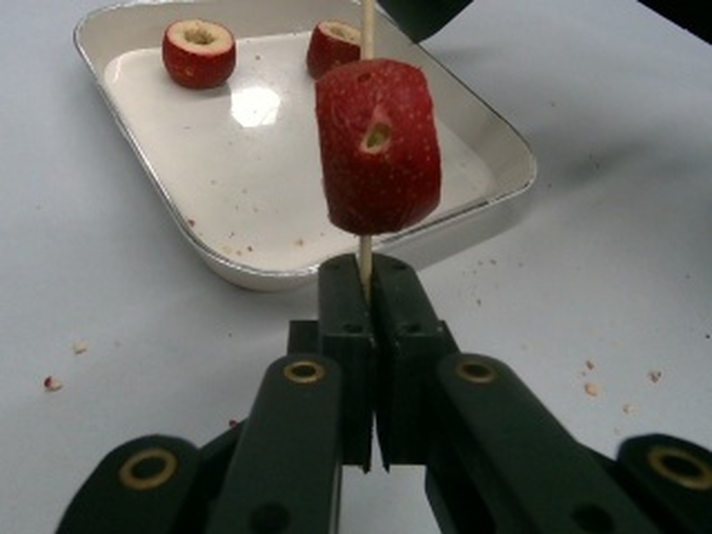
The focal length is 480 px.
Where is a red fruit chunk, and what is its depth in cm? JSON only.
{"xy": [379, 143], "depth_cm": 7.1}
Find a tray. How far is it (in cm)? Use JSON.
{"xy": [223, 139], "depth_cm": 18.5}
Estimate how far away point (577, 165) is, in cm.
23.7
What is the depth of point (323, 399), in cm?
6.4
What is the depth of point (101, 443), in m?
0.115
